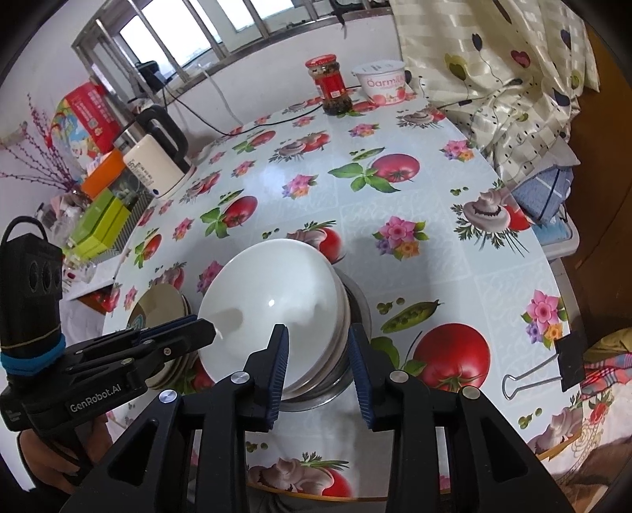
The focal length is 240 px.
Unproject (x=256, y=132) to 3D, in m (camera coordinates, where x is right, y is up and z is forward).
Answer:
(-0.155, 0.352, 0.548)

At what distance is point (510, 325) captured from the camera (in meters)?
0.158

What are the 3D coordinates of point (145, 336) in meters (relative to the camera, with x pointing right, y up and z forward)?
(-0.124, -0.050, 0.140)

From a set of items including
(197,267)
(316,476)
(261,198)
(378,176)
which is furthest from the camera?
(261,198)

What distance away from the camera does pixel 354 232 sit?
26.7cm

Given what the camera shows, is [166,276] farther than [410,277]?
Yes

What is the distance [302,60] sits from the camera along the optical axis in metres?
0.477

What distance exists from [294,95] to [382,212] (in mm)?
546

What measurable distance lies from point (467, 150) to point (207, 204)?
45.5 cm

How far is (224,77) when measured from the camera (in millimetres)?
504

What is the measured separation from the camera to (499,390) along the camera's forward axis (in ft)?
0.446

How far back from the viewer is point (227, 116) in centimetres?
61.7

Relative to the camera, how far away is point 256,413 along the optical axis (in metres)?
0.064

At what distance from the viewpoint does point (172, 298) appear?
0.282 metres

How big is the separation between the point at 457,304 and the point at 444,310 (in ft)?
0.044

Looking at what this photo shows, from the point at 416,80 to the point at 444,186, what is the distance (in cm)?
42.4

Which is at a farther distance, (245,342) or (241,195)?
(241,195)
